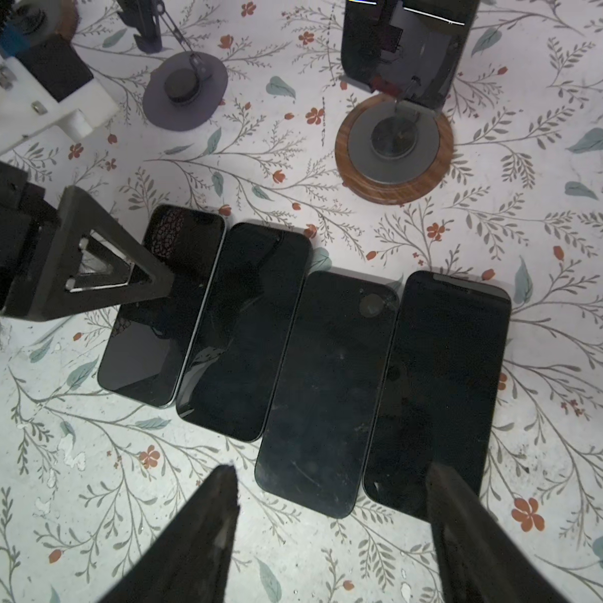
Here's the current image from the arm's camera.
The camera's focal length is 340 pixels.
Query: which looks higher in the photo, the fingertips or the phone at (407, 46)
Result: the phone at (407, 46)
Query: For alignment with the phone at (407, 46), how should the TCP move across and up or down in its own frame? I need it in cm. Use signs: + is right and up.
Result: (4.4, 11.8)
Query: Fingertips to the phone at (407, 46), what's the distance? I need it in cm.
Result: 20.6
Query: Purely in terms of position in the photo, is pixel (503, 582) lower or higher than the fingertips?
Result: lower
